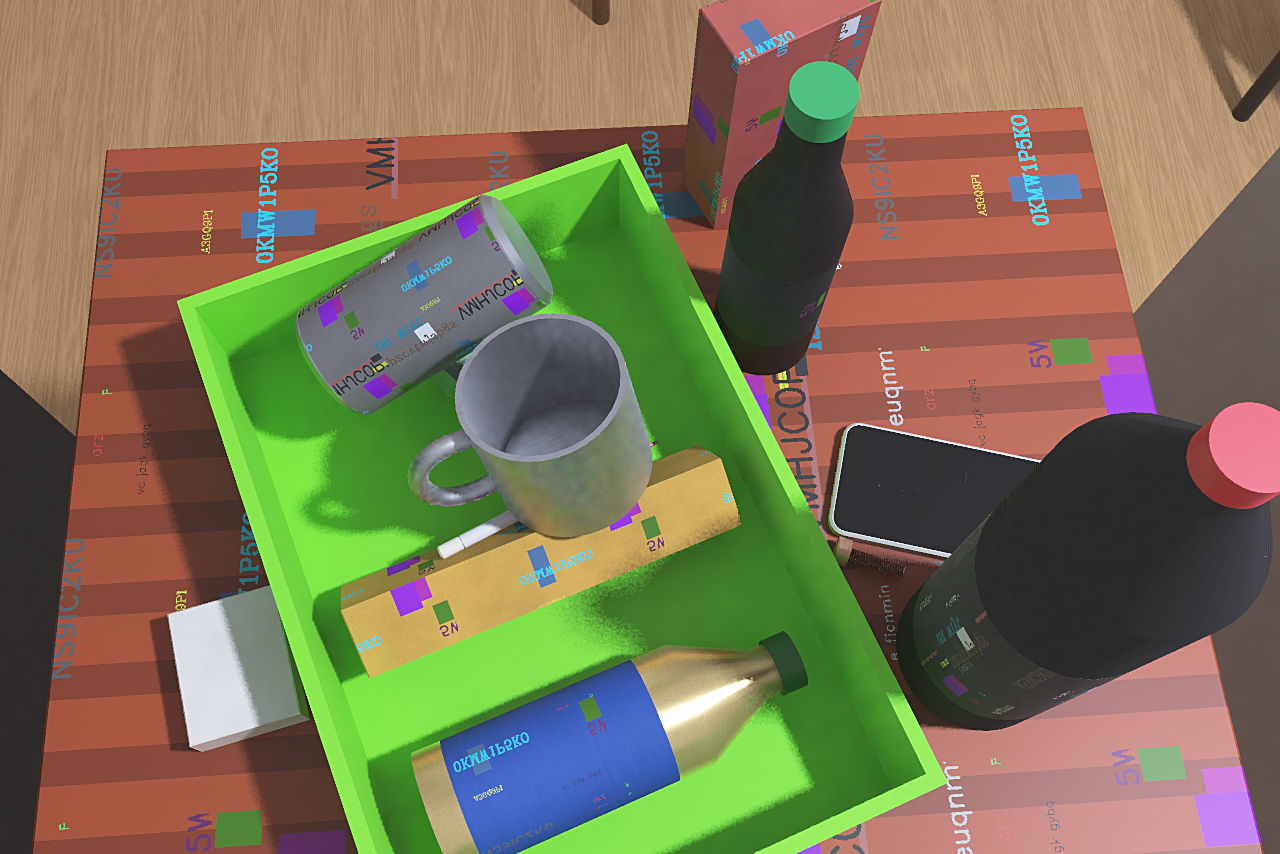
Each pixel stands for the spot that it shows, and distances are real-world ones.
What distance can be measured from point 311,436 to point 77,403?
44.88 inches

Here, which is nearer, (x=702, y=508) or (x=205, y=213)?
(x=702, y=508)

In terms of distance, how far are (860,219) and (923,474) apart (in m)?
0.174

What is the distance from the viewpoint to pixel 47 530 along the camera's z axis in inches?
45.25

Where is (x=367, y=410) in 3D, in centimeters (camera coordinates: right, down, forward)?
(-14.3, -0.9, 64.1)

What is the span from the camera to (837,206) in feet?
1.907

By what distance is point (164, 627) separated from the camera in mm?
661

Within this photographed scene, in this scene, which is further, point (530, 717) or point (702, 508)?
point (702, 508)

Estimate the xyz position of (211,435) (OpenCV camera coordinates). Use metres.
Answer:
(-0.246, 0.005, 0.702)

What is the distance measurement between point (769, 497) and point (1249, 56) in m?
1.694

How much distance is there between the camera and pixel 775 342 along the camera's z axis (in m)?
0.682

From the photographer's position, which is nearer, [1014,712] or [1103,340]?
[1014,712]

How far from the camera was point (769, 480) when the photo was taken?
64.1 centimetres

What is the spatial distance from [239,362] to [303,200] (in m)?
0.115

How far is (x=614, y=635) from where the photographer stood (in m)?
0.662

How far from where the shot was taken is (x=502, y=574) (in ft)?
2.049

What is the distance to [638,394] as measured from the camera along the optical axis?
0.715m
